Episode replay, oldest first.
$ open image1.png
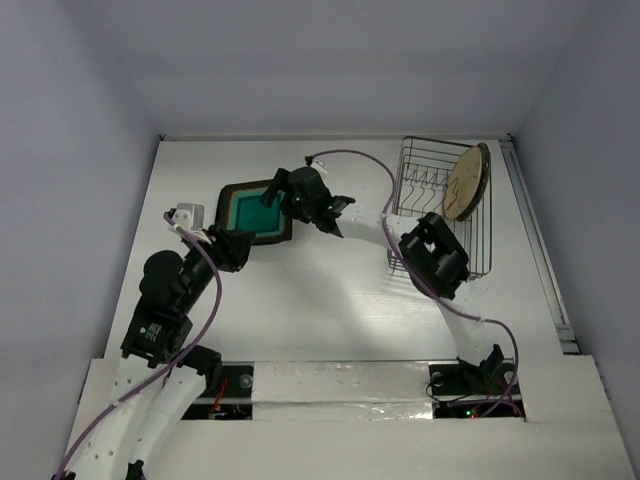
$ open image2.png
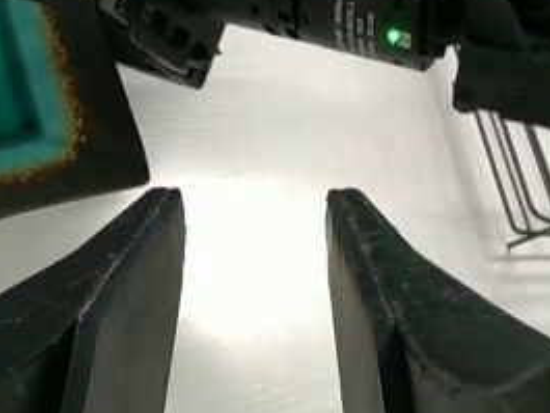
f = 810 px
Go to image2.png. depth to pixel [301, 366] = 43.9 cm
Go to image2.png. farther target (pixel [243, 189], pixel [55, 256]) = pixel [243, 189]
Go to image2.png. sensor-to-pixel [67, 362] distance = 7.8 cm
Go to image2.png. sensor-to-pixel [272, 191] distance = 48.1 cm
